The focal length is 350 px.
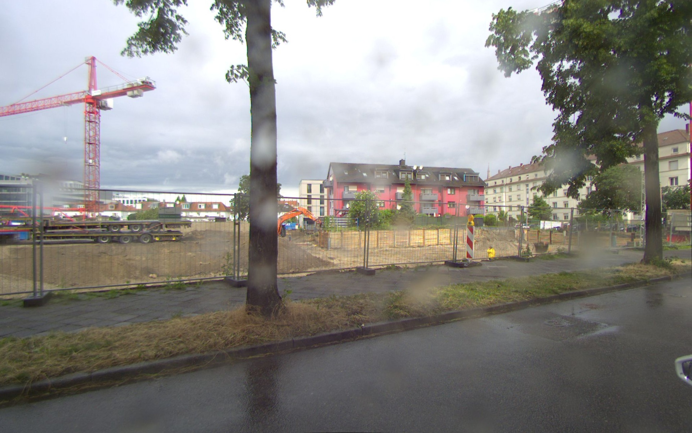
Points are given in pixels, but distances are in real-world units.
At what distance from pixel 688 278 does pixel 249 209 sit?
11756mm

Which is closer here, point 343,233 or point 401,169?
point 343,233

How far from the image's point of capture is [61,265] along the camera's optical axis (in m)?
24.2

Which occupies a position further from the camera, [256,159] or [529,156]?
[529,156]

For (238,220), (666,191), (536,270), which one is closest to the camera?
(238,220)

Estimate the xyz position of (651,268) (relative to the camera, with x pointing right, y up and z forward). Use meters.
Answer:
(9.06, -1.41, 10.62)

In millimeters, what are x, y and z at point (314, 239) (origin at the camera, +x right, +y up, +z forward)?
(-5512, -3060, 56551)

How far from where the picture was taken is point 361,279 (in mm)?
8395

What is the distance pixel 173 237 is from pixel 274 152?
3000 cm

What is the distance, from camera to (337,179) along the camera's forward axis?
6983 centimetres

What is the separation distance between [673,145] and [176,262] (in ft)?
287

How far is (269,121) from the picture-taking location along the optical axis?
15.9 feet

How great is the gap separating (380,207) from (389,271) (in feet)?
168

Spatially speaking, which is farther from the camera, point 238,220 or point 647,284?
point 647,284

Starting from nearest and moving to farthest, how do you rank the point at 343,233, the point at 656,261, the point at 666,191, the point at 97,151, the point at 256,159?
1. the point at 256,159
2. the point at 656,261
3. the point at 343,233
4. the point at 666,191
5. the point at 97,151

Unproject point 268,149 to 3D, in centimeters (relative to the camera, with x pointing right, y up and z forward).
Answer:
(-111, 92, 492)

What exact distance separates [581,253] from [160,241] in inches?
1116

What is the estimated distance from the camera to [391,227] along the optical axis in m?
53.4

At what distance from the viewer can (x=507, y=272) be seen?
9252 mm

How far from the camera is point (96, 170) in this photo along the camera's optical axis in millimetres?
77087

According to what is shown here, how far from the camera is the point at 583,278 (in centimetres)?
866

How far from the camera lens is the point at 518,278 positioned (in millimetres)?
8668

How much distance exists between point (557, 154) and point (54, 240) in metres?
33.0
